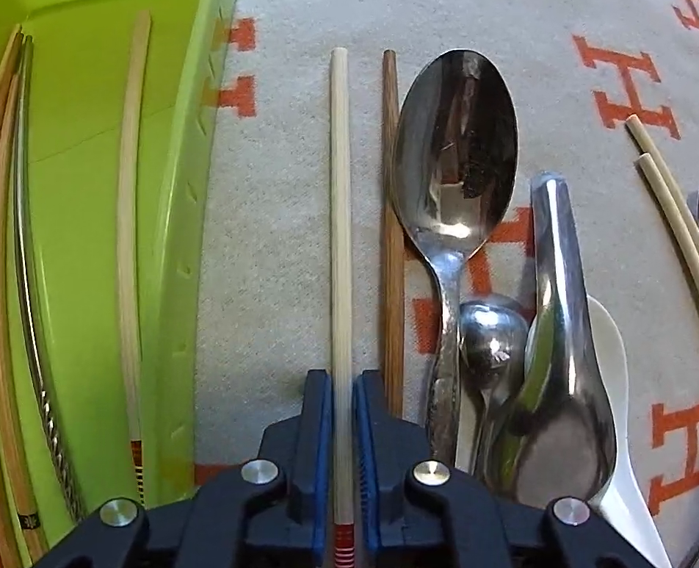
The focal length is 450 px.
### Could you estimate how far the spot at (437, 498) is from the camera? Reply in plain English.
The spot at (437, 498) lies at roughly 7.3 centimeters from the camera.

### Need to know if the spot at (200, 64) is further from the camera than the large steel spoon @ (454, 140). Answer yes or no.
No.

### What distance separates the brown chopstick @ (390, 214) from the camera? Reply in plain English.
The distance from the camera to the brown chopstick @ (390, 214) is 13.3 centimeters.

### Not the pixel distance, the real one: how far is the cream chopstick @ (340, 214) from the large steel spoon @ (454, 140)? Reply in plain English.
A straight line from the cream chopstick @ (340, 214) to the large steel spoon @ (454, 140) would be 4.0 centimeters long.

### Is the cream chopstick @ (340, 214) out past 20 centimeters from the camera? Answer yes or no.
No.

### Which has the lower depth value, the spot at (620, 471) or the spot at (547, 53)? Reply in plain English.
For the spot at (620, 471) versus the spot at (547, 53), closer to the camera is the spot at (620, 471).

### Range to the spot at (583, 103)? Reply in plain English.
Along the camera's viewing axis, the spot at (583, 103) is 14.7 centimeters out.

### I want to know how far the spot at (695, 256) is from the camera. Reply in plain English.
The image puts the spot at (695, 256) at a depth of 13.5 centimeters.

